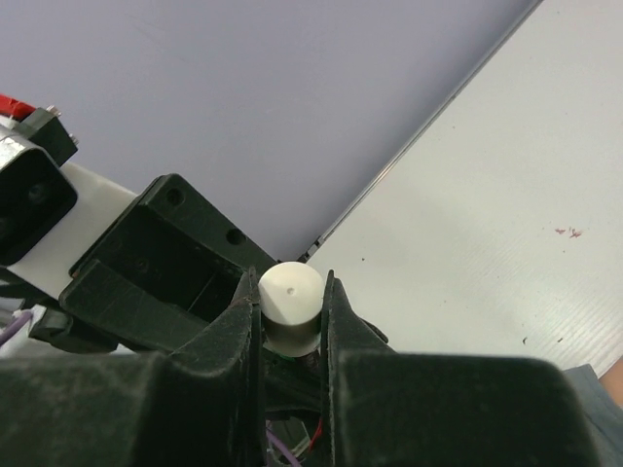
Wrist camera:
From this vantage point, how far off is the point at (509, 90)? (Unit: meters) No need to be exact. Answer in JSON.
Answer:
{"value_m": 0.57}
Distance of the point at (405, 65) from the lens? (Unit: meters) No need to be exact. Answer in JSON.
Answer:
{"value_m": 0.66}
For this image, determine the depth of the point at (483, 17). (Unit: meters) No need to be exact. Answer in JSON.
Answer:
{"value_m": 0.67}
